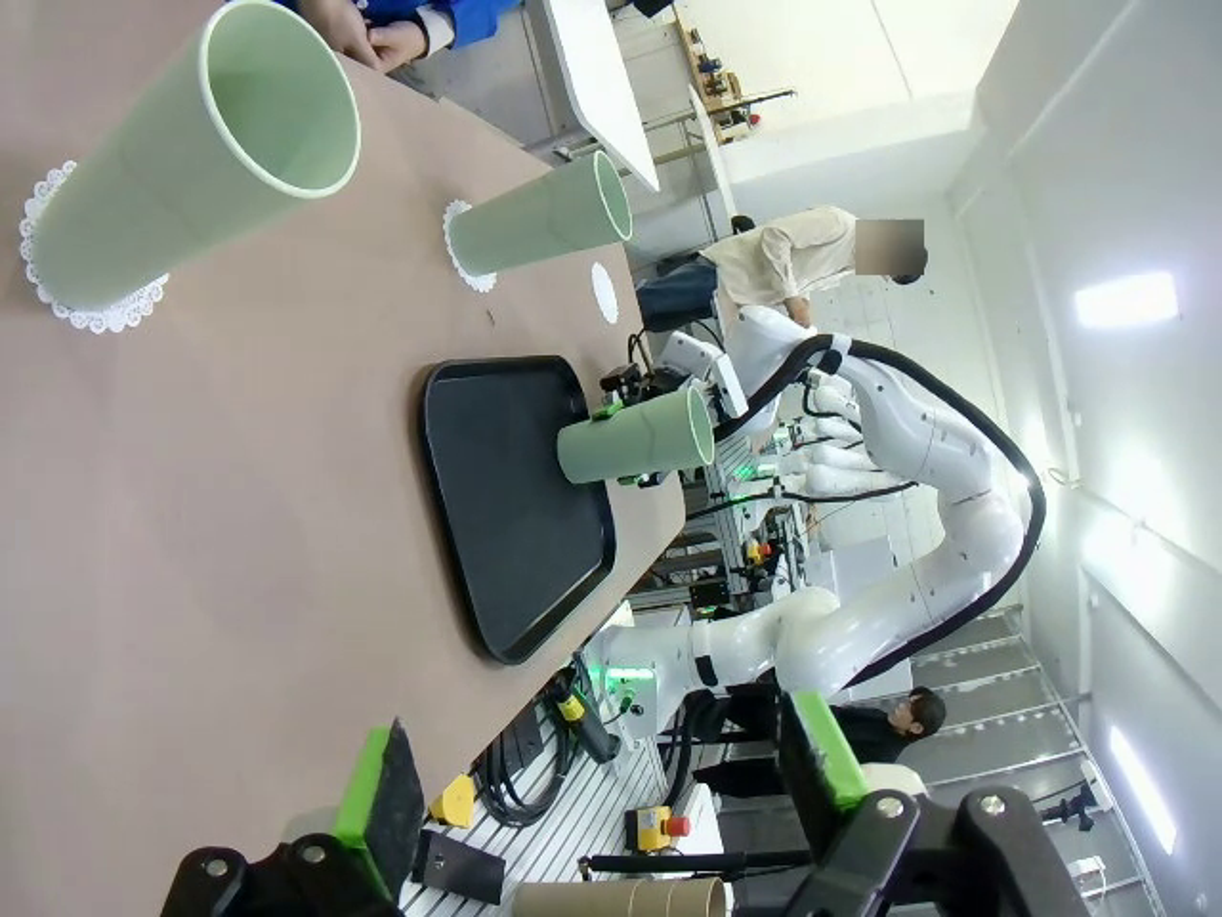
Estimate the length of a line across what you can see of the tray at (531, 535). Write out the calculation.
True span ≈ 26.1 cm
Opposite edges: (488, 362), (555, 629)
Span in pixels = √((555 − 488)² + (629 − 362)²) = 275 px
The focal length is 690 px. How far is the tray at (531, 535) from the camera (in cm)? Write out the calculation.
Distance = focal length × true span / span in pixels = 690 × 26.1 / 275 = 65.5 cm
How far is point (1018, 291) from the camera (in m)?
3.487
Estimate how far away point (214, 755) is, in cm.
28.9
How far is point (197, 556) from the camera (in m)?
0.308
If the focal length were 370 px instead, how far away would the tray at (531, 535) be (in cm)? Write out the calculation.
Distance = focal length × true span / span in pixels = 370 × 26.1 / 275 = 35.1 cm
